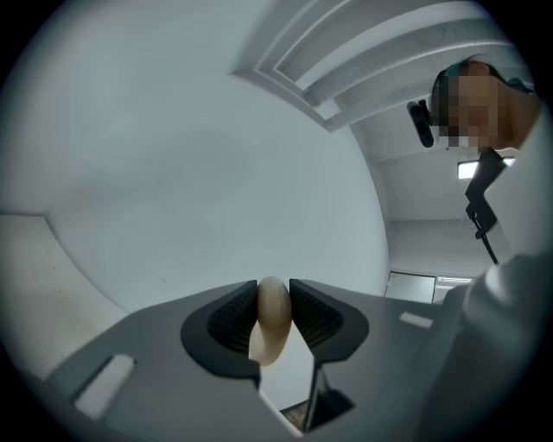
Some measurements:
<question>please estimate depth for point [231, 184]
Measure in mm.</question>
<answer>about 372 mm</answer>
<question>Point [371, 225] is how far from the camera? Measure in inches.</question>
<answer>about 43.6 in</answer>
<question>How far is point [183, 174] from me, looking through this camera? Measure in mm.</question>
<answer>about 297 mm</answer>
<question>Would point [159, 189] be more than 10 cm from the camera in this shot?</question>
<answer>yes</answer>
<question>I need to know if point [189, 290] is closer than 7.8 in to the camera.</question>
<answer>no</answer>
